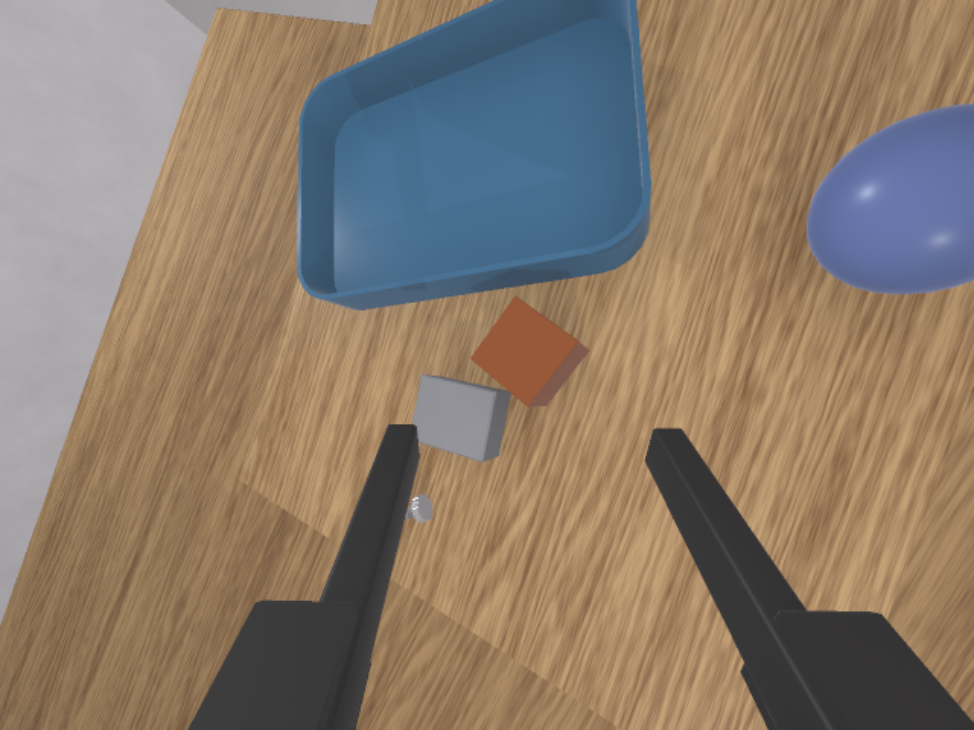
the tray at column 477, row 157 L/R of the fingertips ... left
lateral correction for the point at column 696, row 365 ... right
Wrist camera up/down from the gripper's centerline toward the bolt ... down
